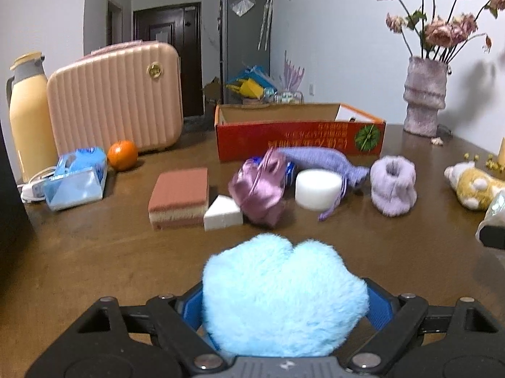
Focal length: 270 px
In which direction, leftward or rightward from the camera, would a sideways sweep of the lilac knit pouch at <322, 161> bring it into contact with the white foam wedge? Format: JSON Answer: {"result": "leftward"}
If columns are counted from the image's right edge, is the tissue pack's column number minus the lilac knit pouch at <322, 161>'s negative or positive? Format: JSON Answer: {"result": "positive"}
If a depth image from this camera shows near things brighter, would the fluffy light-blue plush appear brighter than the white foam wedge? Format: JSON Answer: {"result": "yes"}
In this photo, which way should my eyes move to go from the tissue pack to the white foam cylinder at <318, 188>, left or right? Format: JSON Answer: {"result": "right"}
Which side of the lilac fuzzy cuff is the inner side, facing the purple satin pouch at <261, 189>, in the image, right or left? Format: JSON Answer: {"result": "left"}
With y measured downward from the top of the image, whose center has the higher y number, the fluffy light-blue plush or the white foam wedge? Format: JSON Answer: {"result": "the fluffy light-blue plush"}
